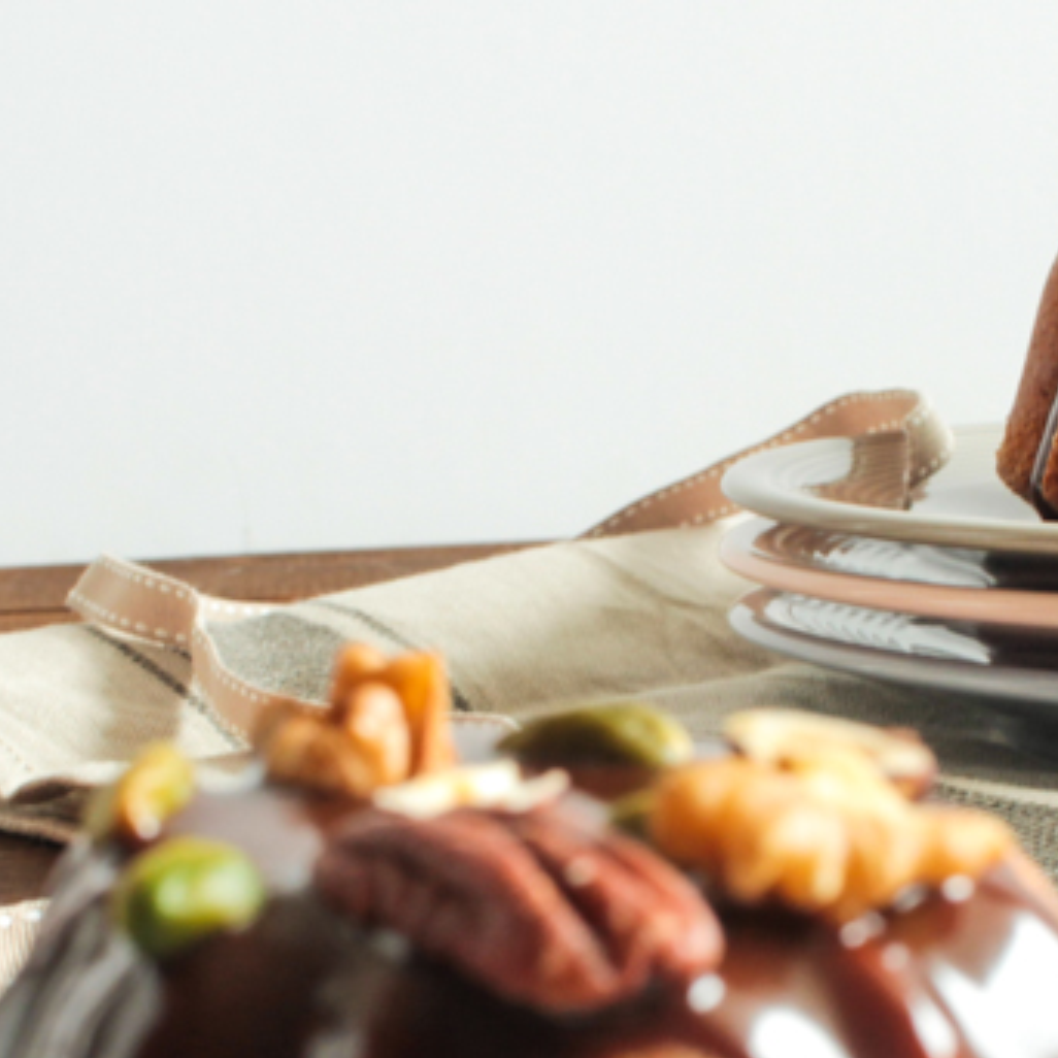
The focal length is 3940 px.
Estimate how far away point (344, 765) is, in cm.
31.2
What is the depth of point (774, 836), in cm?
29.0
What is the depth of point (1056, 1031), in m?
0.31
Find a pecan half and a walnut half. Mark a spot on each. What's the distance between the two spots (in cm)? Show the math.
Pecan half: pixel (527, 904), depth ≈ 28.3 cm
Walnut half: pixel (818, 827), depth ≈ 29.3 cm
Difference across the image ≈ 2.3 cm
Depth difference = 29.3 - 28.3 = 1.0 cm
Distance = √(difference across the image² + depth difference²) = √(2.3² + 1.0²) = 2.5 cm
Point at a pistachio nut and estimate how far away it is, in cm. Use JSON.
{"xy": [601, 737], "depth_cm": 31.9}
